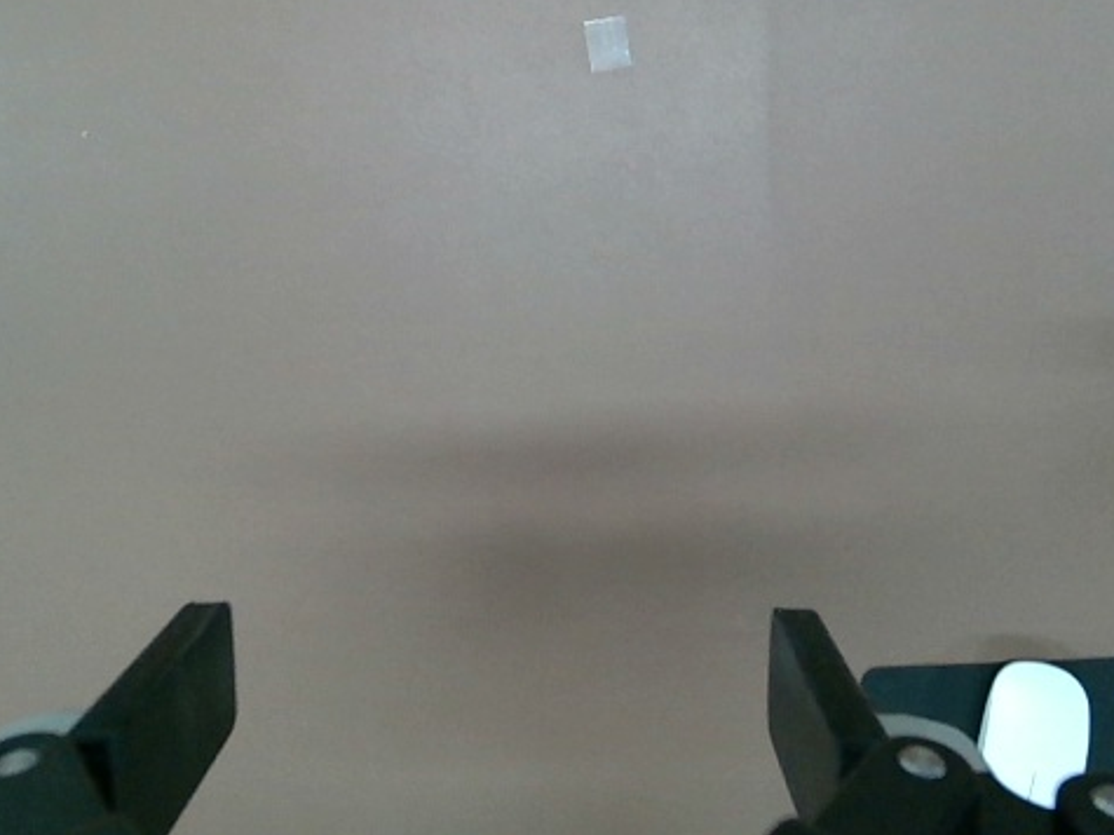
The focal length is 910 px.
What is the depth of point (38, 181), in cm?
55.3
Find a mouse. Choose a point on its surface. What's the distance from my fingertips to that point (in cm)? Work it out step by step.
Where the fingertips would meet: at (503, 628), depth ≈ 16.4 cm
Mouse: at (1035, 725), depth ≈ 51.5 cm
Forward = object depth - fingertip depth = 51.5 - 16.4 = 35.1 cm
Right of the fingertips ≈ 28.2 cm
Down from the fingertips ≈ 19.0 cm
Total distance = √(forward² + right² + down²) = √(35.1² + 28.2² + 19.0²) = 48.9 cm
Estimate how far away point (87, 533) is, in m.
0.568
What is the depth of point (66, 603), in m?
0.572
